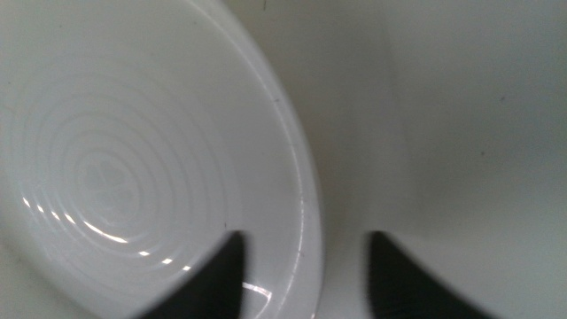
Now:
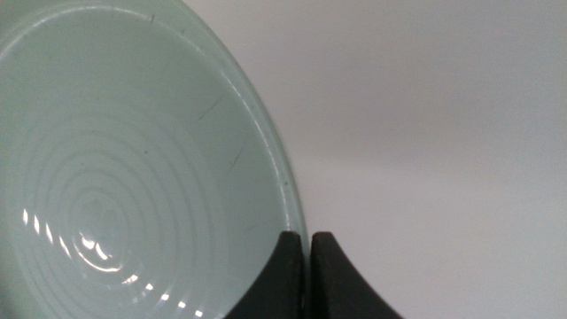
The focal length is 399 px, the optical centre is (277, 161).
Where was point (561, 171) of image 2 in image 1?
out of view
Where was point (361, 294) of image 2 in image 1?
on the gripper
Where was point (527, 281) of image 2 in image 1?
out of view
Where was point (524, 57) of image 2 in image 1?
out of view
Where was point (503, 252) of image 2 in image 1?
out of view
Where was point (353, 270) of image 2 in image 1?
on the gripper
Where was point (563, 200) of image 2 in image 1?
out of view
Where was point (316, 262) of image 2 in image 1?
on the gripper
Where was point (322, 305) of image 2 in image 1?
on the gripper
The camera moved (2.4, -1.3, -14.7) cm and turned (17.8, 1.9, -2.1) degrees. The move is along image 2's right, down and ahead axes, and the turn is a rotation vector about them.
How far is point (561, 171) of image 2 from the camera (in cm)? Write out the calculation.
In image 1: out of view, so can't triangulate
Estimated depth ≈ 21.6 cm
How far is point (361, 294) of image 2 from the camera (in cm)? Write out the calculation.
In image 1: it moves with the camera, so can't triangulate
Estimated depth ≈ 8.3 cm
